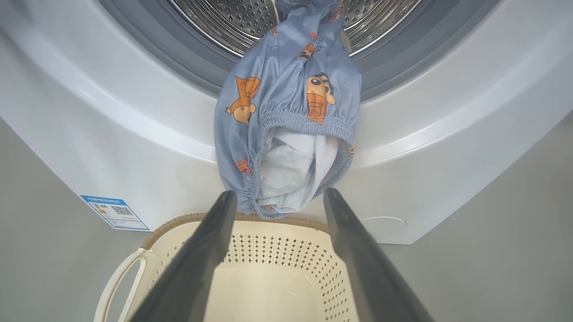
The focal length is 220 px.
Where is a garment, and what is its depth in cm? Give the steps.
Position in the image: (289, 102)
Edges: (217, 104), (357, 113)
Size in pixels = √((357 - 217)² + (113 - 104)²) = 140 px
Real size ≈ 12.3 cm
Depth = focal length · real size / size in pixels = 220 · 12.3 / 140 = 19.3 cm
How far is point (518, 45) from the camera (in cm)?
16.6
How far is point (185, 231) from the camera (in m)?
0.312
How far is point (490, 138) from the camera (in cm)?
21.8
